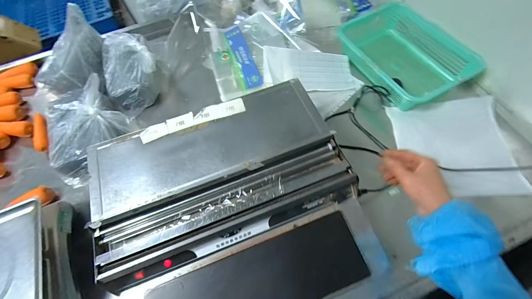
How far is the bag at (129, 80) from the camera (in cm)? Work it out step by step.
Edges: (133, 33), (133, 117)
Real size ≈ 26.0 cm
Size in the image = 117 - 33 = 84 px
Focal length ≈ 250 px
Depth = focal length × real size / size in the image = 250 × 26.0 / 84 = 77.4 cm
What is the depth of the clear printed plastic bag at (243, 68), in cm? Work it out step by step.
Edges: (224, 29), (246, 94)
Real size ≈ 22.9 cm
Size in the image = √((246 - 224)² + (94 - 29)²) = 69 px
Depth = focal length × real size / size in the image = 250 × 22.9 / 69 = 83.0 cm
